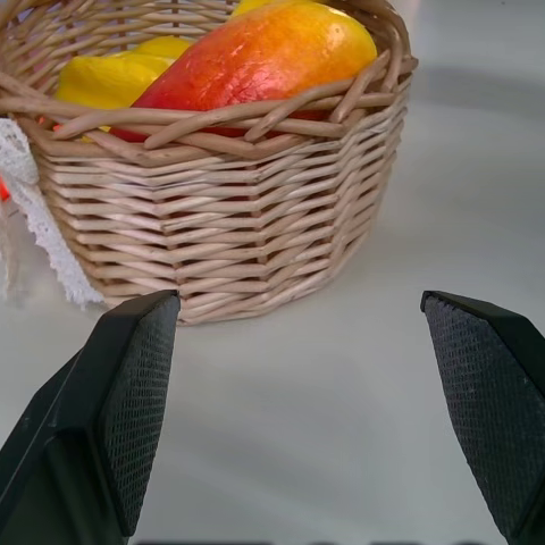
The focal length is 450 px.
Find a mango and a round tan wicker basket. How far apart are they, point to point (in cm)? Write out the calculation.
Mango: pixel (282, 48), depth ≈ 15.9 cm
Round tan wicker basket: pixel (244, 221), depth ≈ 16.9 cm
Difference in the image plane ≈ 6.3 cm
Depth difference = 16.9 - 15.9 = 1.0 cm
Straight-line distance = sqrt(difference in the image plane^2 + depth difference^2) = sqrt(6.3^2 + 1.0^2) = 6.4 cm
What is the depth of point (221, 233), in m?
0.173
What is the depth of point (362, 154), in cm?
18.3
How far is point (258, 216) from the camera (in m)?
0.169
